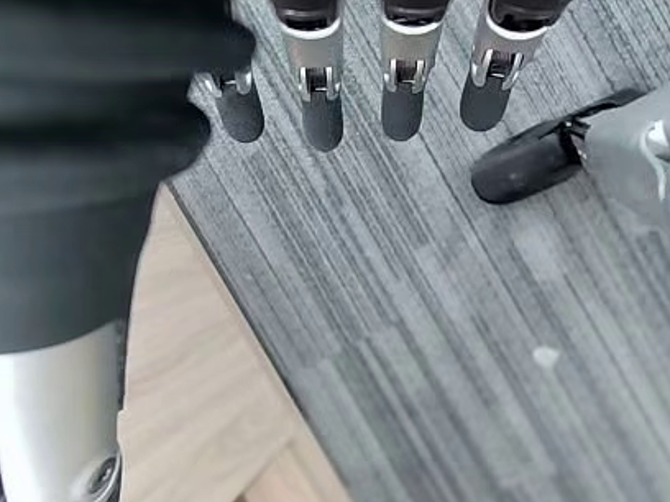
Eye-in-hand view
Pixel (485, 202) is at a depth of fifty-nine centimetres.
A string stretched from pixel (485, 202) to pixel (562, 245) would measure nine centimetres.
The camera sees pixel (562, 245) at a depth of fifty-eight centimetres.
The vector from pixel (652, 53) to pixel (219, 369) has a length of fifty-seven centimetres.
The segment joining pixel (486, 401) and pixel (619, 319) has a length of eighteen centimetres.
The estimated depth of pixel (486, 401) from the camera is sixty-five centimetres.
